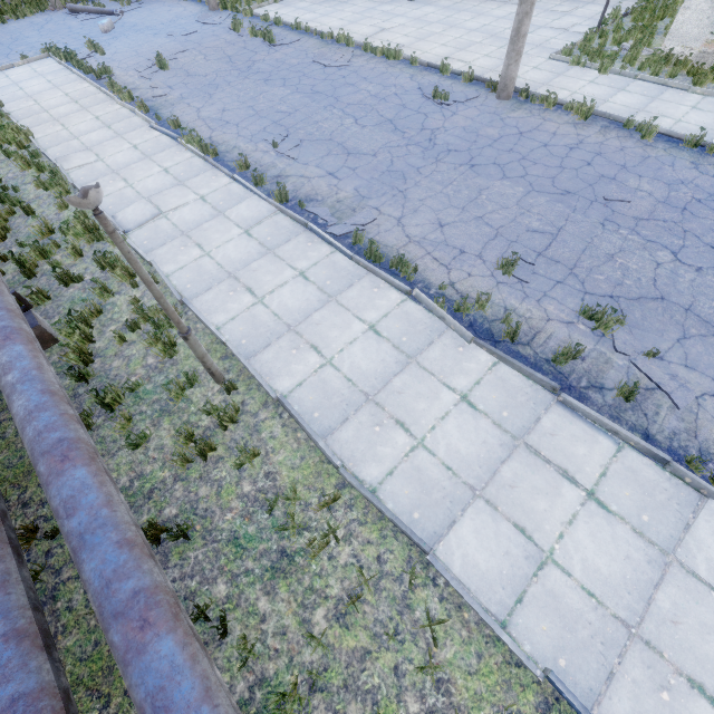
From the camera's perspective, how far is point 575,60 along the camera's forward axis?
12094 millimetres

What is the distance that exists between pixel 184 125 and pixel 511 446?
1307 centimetres

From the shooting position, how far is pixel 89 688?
3818 millimetres

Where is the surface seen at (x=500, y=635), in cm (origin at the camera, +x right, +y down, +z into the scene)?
(152, 295, 378)

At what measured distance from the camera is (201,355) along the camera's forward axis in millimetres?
5176

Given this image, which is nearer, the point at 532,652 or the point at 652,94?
the point at 532,652

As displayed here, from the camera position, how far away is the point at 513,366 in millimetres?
5676

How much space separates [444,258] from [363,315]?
220cm

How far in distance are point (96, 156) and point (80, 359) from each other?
26.0 feet

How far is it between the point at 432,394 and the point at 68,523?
4.64 meters

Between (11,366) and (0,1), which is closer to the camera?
(11,366)

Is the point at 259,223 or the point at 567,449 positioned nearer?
the point at 567,449

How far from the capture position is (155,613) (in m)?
3.14

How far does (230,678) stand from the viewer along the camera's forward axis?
3.80 m

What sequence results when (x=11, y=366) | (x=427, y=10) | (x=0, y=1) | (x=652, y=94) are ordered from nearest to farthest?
1. (x=11, y=366)
2. (x=652, y=94)
3. (x=427, y=10)
4. (x=0, y=1)

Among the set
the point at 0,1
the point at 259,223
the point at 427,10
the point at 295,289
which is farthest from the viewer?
the point at 0,1

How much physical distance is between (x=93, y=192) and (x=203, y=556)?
4.17 metres

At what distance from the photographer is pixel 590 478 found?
4695 millimetres

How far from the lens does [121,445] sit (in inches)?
211

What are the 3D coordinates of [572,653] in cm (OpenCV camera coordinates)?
(228, 313, 377)

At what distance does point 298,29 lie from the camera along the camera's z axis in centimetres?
1602

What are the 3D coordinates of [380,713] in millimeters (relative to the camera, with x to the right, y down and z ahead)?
(242, 3590, 3596)

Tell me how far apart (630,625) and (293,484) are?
13.4 feet
